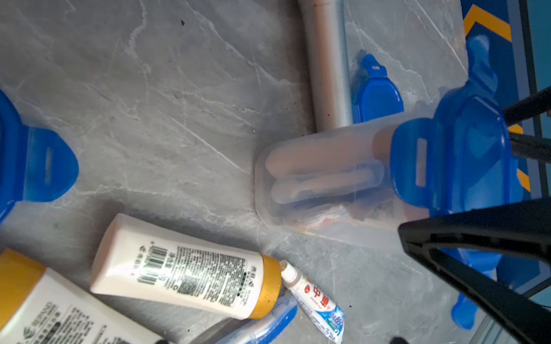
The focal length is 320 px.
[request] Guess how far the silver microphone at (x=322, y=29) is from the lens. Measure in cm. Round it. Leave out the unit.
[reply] 26
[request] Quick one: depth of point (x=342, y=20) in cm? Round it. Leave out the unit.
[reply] 27
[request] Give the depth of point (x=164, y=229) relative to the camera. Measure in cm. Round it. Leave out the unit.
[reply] 18
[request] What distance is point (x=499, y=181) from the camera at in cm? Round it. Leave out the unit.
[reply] 14
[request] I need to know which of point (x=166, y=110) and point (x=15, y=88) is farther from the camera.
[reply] point (x=166, y=110)
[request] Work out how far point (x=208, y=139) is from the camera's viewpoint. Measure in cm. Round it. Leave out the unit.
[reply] 22
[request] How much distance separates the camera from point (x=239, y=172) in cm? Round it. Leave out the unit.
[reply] 24
